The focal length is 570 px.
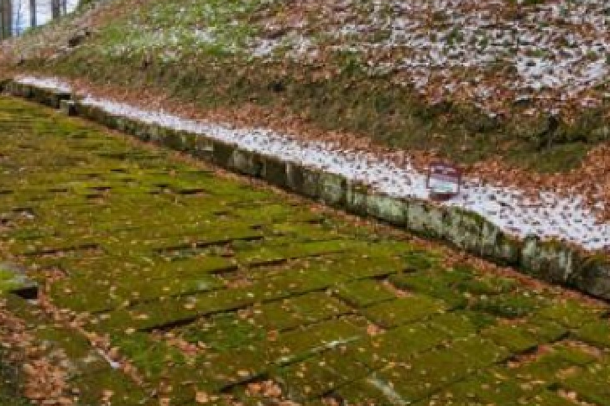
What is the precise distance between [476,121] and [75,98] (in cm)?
735

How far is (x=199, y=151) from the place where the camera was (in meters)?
7.49

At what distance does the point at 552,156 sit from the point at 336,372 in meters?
3.78

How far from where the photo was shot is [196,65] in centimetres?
999

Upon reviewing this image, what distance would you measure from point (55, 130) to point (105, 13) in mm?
8260

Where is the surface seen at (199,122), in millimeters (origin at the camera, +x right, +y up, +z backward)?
(-1621, 1241, -8732)

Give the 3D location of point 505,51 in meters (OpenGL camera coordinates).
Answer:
(2.48, 1.88, -6.91)

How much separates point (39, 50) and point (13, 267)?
41.0 ft

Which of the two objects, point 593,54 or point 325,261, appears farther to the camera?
point 593,54

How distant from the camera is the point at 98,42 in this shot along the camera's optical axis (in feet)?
42.6

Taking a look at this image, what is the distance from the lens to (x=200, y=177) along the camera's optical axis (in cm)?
660

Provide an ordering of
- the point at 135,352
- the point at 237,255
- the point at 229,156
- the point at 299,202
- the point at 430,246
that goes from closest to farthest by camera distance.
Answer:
the point at 135,352
the point at 237,255
the point at 430,246
the point at 299,202
the point at 229,156

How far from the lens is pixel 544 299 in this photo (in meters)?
4.03

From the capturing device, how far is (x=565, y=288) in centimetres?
429

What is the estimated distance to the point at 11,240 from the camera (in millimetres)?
3931

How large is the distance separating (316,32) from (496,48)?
3165 millimetres

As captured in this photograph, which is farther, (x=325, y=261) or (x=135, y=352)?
(x=325, y=261)

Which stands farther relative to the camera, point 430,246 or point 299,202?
point 299,202

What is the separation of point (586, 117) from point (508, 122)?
754 mm

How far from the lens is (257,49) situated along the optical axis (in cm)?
953

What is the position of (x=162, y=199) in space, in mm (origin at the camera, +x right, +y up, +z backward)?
(-1345, 45, -5427)

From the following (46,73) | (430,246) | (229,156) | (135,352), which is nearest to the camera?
(135,352)

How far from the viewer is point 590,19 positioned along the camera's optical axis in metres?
6.88
